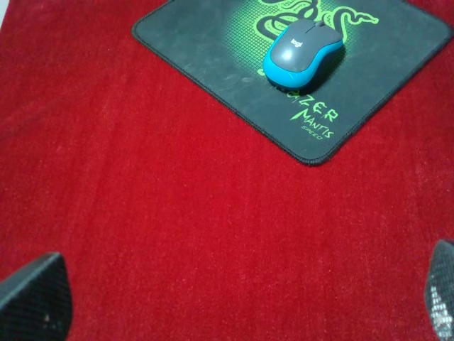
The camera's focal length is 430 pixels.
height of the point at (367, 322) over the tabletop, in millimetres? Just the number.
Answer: 0
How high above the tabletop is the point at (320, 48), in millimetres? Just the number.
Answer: 35
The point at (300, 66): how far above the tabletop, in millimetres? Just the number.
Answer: 32
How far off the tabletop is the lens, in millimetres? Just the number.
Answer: 344
